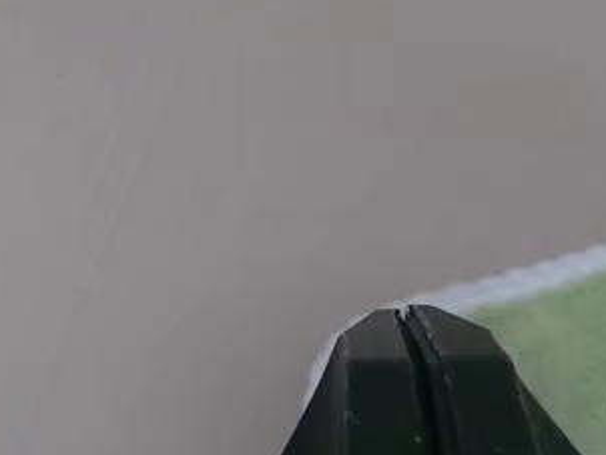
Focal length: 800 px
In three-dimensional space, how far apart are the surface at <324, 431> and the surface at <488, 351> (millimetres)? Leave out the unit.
18
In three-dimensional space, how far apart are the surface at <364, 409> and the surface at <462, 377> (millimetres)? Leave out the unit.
10
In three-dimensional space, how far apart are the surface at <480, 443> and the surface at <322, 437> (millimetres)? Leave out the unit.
14
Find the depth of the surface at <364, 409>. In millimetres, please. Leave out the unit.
70
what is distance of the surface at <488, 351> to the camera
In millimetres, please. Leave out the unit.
76
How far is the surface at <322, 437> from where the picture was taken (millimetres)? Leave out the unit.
69
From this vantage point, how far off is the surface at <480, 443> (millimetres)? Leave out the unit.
65
